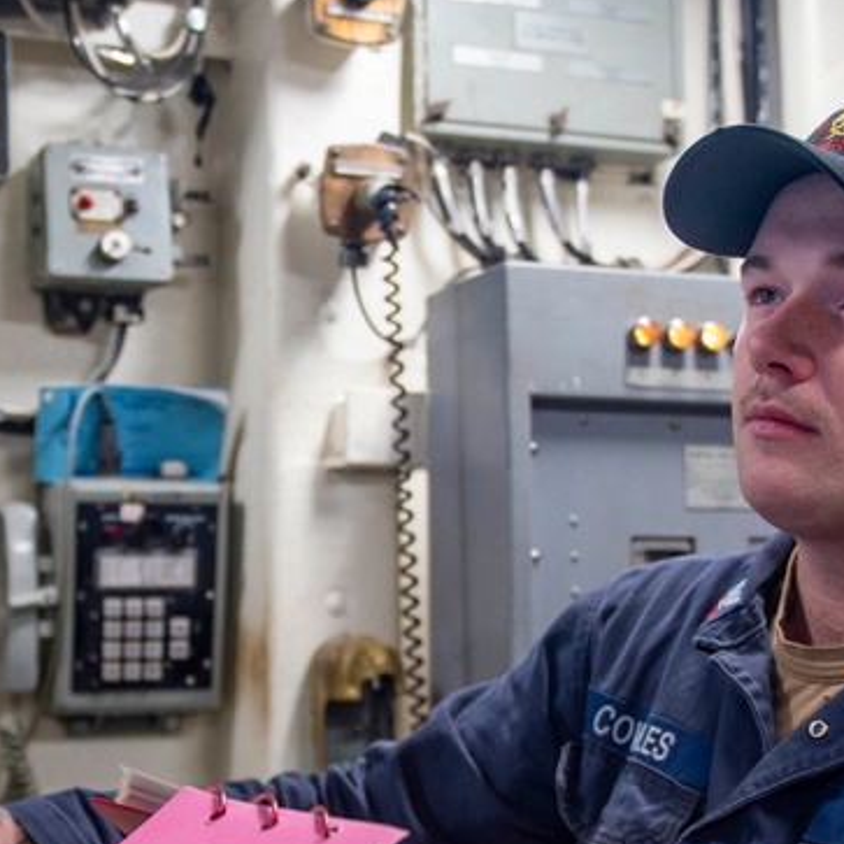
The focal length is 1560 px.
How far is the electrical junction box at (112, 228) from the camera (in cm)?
255.5
